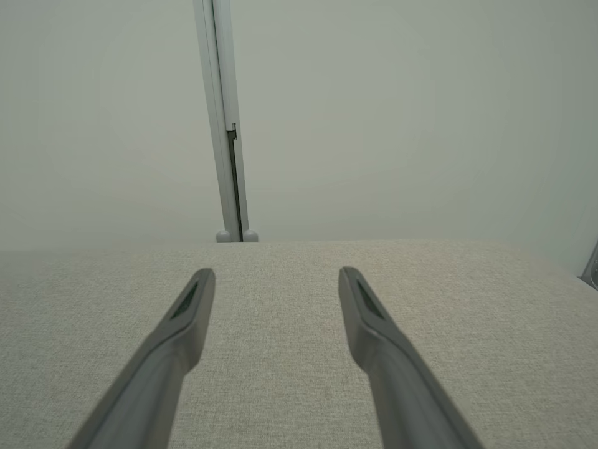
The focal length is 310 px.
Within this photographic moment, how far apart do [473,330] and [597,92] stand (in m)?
0.748

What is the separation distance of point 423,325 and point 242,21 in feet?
2.065

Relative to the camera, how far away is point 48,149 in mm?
687

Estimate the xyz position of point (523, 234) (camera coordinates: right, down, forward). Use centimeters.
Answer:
(58.5, 2.7, 85.2)

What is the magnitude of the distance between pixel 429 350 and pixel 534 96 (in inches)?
27.64

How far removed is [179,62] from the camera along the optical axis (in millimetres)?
628

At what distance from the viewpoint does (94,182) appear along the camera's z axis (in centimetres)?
72.9

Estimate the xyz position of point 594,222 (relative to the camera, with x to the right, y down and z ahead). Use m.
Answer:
(0.767, -0.006, 0.844)

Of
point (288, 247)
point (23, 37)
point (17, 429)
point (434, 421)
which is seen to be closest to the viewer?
point (434, 421)

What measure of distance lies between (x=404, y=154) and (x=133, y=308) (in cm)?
65.2

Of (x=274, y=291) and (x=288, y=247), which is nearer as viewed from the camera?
(x=274, y=291)

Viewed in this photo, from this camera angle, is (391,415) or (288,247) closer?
(391,415)

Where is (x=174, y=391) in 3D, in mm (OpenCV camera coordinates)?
(-28, 38, 67)

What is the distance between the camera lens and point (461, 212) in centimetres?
81.5

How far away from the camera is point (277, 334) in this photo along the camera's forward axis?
10.76 inches

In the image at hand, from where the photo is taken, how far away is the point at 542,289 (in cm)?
36.5

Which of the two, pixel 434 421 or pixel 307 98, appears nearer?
pixel 434 421

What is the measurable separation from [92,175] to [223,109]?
1.217 feet

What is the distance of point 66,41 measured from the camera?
0.594 metres

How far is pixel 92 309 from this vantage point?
0.297m

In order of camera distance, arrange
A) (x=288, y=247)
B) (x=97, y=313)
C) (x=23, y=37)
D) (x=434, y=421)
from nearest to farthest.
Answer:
(x=434, y=421), (x=97, y=313), (x=288, y=247), (x=23, y=37)

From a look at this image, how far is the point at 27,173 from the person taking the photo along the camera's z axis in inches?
27.94

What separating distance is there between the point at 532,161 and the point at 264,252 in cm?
70.5
